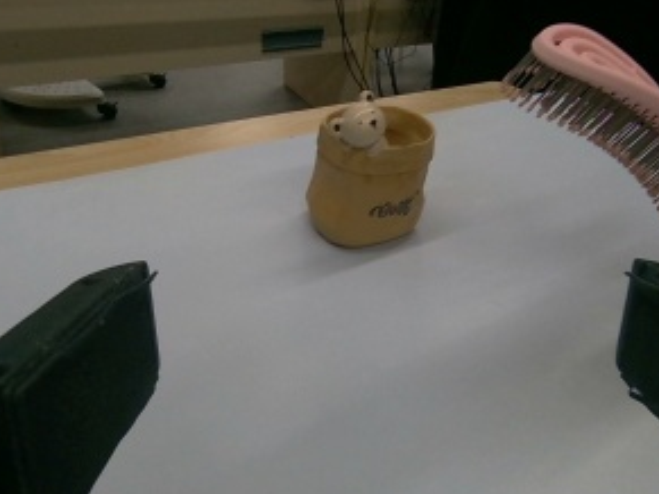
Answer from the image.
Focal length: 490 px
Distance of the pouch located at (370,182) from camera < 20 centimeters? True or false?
false
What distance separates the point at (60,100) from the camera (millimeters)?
1745 millimeters
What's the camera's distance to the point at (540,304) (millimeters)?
317 millimeters
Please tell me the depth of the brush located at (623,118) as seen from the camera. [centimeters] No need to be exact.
20 centimeters
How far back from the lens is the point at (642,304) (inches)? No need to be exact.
3 inches
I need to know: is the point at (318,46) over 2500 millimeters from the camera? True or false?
false
